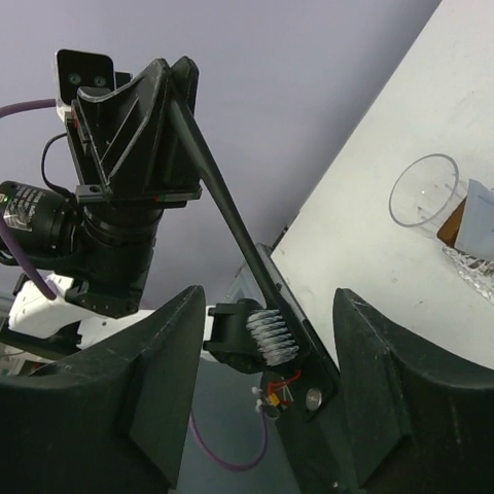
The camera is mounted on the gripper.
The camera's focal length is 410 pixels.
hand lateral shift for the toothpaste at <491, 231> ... Right 14.7 cm
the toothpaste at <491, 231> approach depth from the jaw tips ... 9.9 cm
